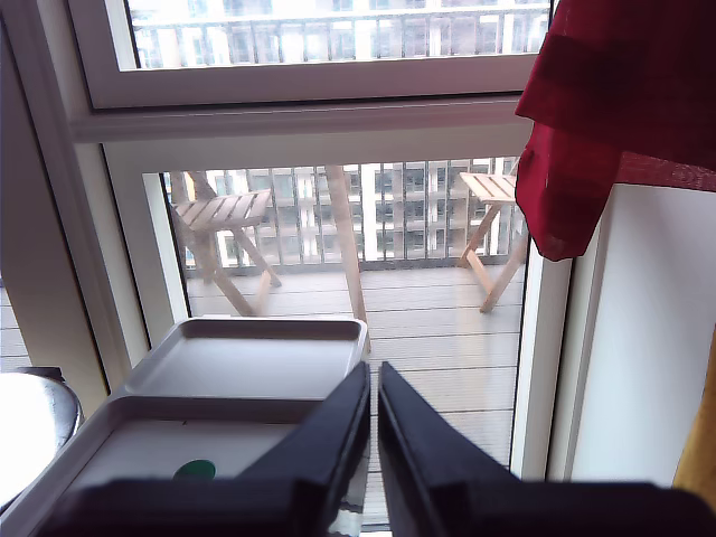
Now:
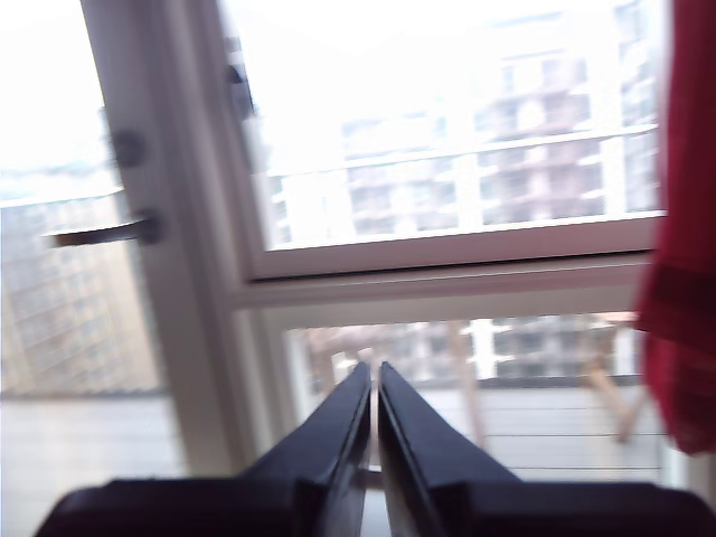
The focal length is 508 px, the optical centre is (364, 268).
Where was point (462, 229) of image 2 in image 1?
[352, 60]
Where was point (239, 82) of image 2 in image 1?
out of view
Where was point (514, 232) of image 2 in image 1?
[404, 62]
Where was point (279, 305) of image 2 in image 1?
[130, 141]
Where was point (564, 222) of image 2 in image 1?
[456, 56]
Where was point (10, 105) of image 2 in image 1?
out of view
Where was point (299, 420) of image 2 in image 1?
[165, 277]
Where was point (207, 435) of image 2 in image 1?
[52, 293]
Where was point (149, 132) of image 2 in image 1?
out of view
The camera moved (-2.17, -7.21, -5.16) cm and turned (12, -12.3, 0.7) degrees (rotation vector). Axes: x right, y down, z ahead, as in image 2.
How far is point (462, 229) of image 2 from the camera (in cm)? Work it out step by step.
Match in image 1: (352, 60)
Lens distortion: small
Without the rotation = (352, 60) rotated by (-12, 12.3, -0.7) degrees = (458, 173)
Disparity in y = 173 - 229 = -56 px
Pixels from centre = 173 - 268 = -95 px
Depth = (focal length × move down - pixels from centre × move ahead) / disparity = (508 × (-7.21) - (-95) × (-5.16)) / (-56) = (-3662.68 - 490.2) / (-56) = -4152.88 / (-56) = 74.2 cm
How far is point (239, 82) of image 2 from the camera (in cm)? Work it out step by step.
Match in image 1: out of view, so can't triangulate
Depth ≈ 71.5 cm
